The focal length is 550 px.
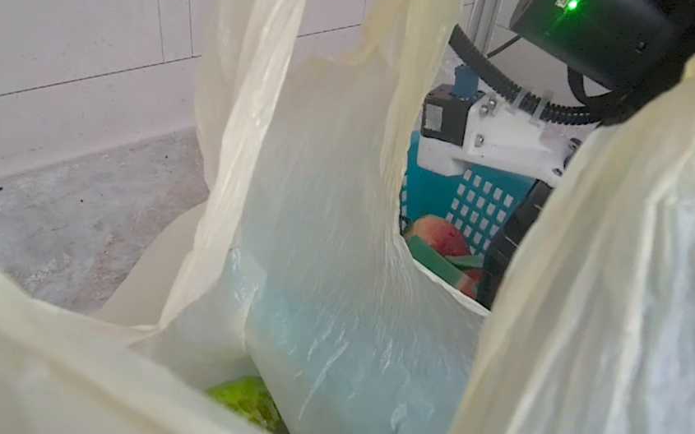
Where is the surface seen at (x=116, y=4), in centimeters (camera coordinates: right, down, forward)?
(-23.6, -20.1, 53.8)

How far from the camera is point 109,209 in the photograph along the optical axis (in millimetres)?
490

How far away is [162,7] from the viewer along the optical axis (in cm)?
56.9

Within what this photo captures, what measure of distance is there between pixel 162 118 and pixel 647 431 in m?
0.636

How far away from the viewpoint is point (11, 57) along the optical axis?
0.502 meters

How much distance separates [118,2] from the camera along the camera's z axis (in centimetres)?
53.9

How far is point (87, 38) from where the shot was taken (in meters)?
0.538

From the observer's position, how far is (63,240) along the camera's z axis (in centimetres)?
45.3

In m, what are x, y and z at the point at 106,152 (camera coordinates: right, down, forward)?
(-0.254, -0.063, 0.557)

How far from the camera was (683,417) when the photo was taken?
7.0 cm

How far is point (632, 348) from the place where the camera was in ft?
0.228

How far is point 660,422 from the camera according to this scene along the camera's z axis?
0.227ft

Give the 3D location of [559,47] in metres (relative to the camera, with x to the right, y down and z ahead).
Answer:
(0.083, -0.063, 0.224)
